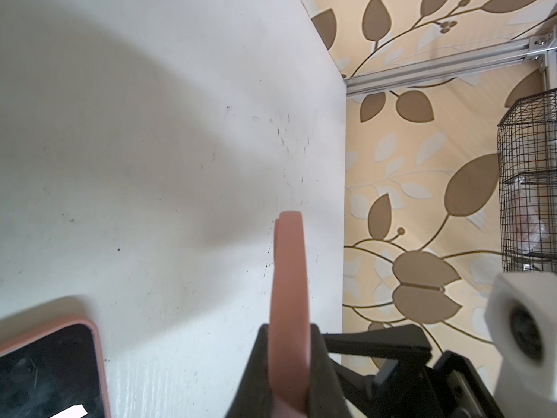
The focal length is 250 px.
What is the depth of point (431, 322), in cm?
55.9
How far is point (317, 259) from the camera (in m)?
0.45
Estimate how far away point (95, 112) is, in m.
0.14
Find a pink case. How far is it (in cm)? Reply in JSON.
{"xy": [288, 268], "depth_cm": 7.8}
